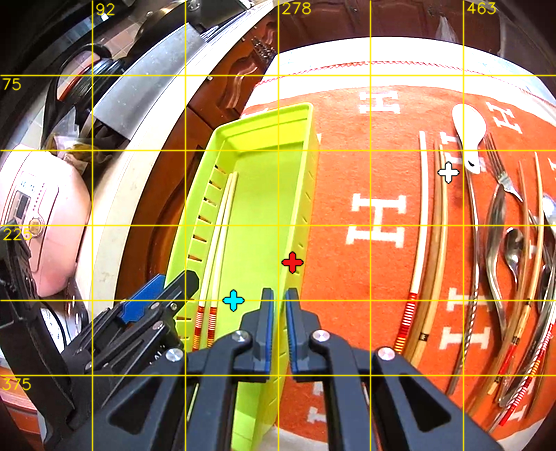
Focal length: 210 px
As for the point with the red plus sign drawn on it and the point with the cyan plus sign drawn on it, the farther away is the point with the cyan plus sign drawn on it.
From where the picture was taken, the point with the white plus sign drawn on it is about 13.5 cm away.
